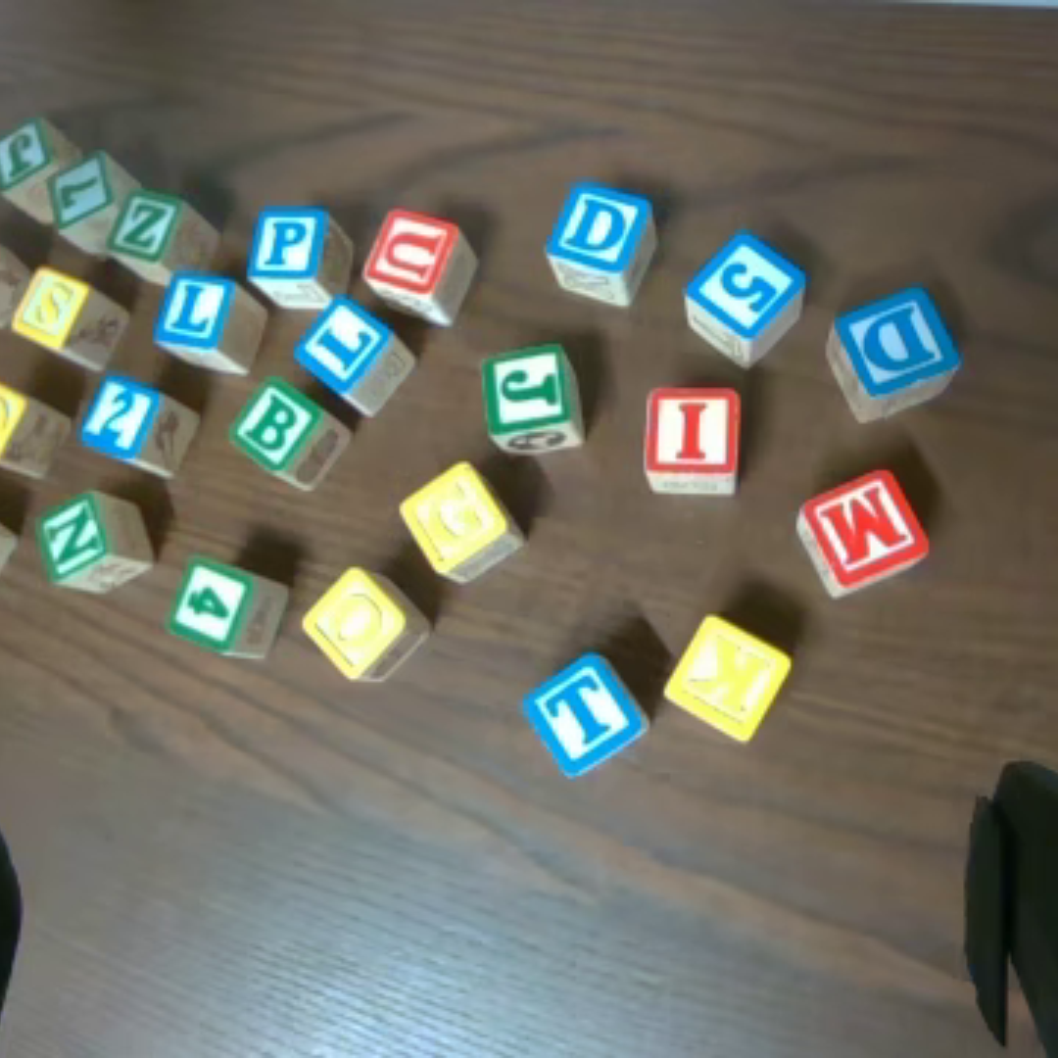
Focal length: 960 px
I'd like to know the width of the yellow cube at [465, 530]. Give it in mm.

31

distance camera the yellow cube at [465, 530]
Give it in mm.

334

